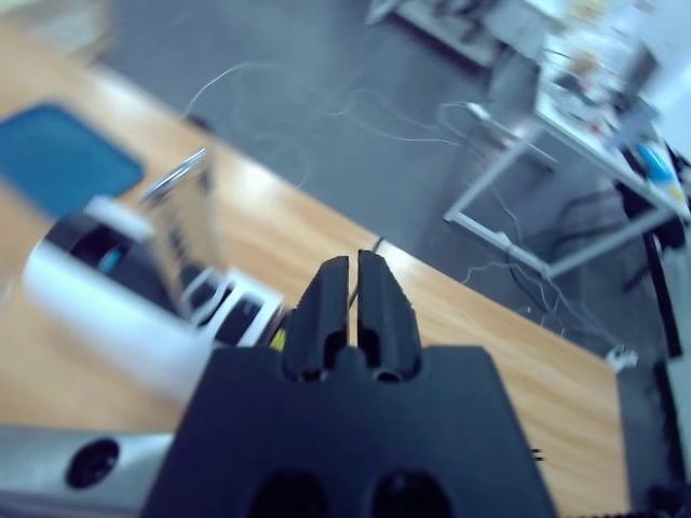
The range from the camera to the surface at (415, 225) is 1806 millimetres.
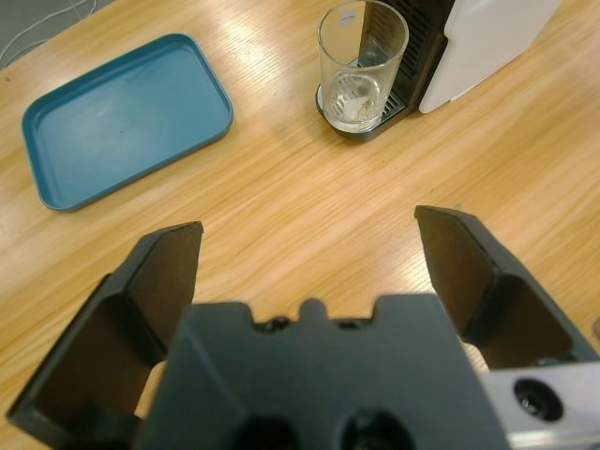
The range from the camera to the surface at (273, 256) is 290 millimetres.
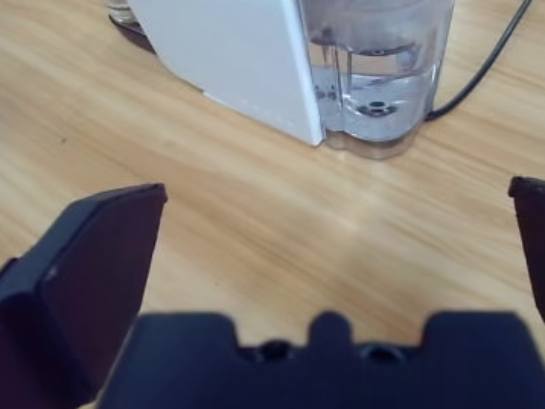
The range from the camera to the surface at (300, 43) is 274 millimetres.
